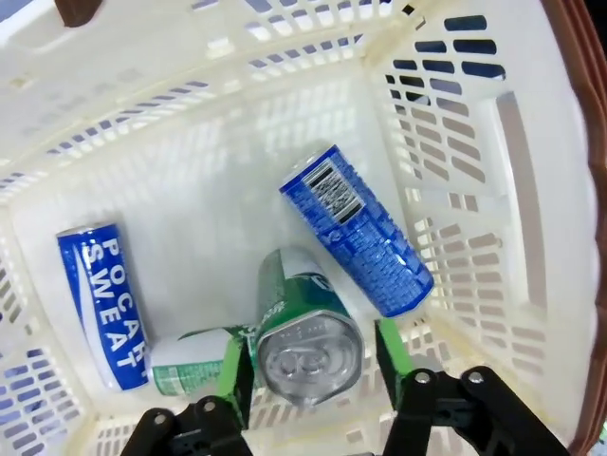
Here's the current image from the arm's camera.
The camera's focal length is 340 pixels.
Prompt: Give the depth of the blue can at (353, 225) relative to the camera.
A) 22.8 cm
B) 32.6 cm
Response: A

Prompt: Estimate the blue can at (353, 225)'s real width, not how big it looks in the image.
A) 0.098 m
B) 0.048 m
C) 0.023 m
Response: B

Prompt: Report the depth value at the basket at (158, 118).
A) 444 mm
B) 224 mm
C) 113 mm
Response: B

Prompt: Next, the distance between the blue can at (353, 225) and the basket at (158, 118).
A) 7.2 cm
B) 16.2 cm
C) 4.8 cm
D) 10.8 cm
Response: B

